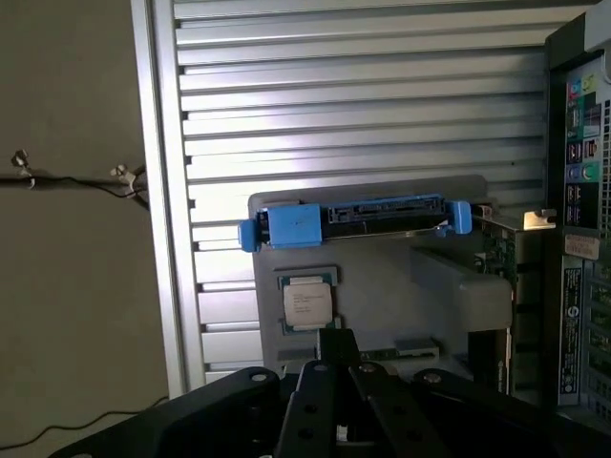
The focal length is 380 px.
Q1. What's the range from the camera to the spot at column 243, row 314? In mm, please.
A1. 357 mm, roughly.

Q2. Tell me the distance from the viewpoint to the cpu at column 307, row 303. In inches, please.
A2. Approximately 13.2 in.

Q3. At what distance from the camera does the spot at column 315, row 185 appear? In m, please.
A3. It's about 0.347 m away.

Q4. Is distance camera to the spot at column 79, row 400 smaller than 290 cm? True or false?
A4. True

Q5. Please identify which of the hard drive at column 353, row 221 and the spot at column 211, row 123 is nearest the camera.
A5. That's the hard drive at column 353, row 221.

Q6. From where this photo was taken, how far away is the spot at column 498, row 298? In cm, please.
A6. The camera is 20.7 cm from the spot at column 498, row 298.

